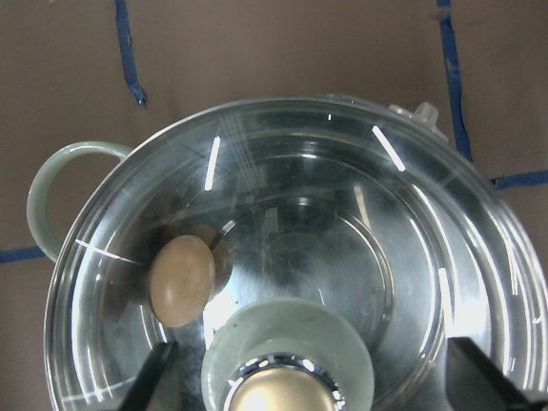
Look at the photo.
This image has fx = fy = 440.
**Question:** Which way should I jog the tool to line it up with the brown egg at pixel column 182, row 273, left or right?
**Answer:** left

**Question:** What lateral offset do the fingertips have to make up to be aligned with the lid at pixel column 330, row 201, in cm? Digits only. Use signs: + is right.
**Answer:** +2.3

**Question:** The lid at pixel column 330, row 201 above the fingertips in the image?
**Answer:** yes

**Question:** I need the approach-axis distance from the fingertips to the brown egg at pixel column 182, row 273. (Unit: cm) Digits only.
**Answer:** 11.6

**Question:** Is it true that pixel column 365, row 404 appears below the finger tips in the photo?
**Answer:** yes

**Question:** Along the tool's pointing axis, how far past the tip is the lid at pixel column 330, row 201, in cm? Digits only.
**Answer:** 13.9

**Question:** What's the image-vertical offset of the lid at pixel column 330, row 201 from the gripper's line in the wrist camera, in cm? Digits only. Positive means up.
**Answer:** +3.8

